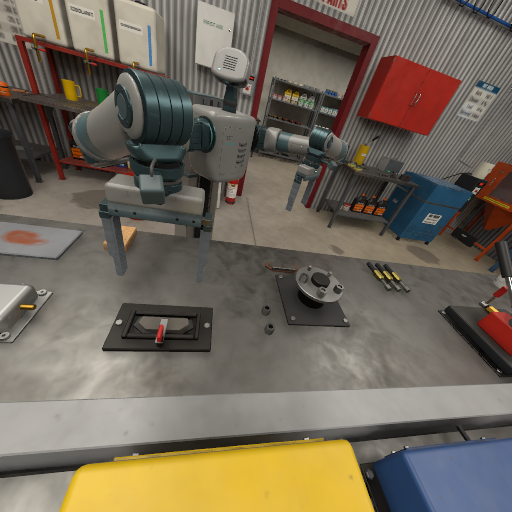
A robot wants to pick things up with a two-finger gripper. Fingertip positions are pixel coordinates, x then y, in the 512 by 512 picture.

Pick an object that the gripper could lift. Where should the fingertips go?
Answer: [[261, 326], [277, 335]]

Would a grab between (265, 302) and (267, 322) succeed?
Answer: Yes

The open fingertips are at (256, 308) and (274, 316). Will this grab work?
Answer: Yes

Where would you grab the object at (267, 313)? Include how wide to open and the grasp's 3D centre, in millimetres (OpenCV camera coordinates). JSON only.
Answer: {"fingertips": [[258, 308], [273, 315]], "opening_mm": 46, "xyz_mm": [28, 161, 617]}

